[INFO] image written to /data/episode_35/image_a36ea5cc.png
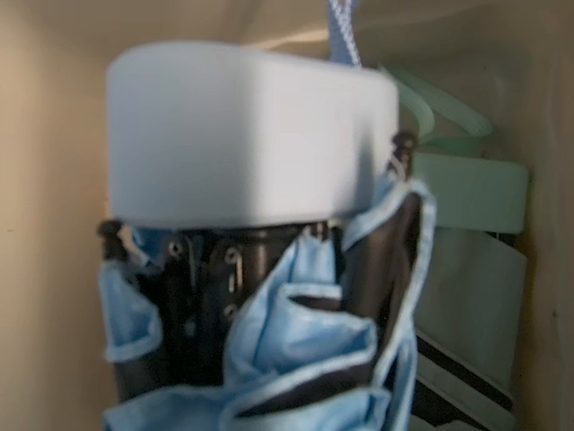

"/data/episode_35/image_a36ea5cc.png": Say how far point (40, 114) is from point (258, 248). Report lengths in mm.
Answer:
around 118 mm
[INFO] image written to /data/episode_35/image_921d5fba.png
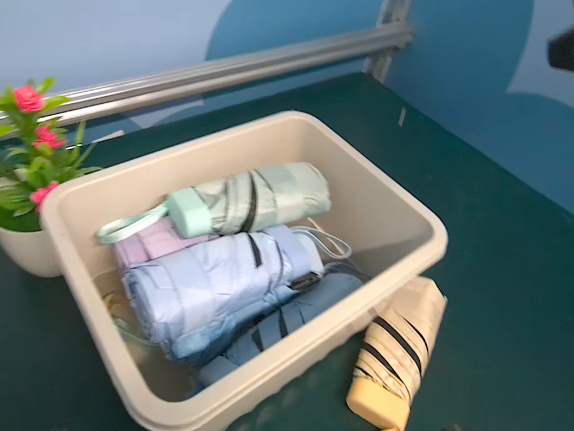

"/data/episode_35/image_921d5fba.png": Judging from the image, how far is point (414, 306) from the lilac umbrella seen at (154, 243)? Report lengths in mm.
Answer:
around 264 mm
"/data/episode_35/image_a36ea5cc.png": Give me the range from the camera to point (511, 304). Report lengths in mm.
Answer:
around 154 mm
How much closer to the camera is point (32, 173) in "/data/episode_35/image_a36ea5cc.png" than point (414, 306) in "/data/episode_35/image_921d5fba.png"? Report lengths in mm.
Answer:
300 mm
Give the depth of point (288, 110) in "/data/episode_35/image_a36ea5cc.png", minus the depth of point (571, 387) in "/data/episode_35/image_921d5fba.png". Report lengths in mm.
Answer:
-401 mm
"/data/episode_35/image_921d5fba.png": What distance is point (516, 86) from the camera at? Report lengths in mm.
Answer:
around 688 mm
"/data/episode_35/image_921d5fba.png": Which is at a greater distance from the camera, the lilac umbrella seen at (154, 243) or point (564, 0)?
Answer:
point (564, 0)
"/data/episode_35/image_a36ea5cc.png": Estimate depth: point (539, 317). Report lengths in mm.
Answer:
around 157 mm
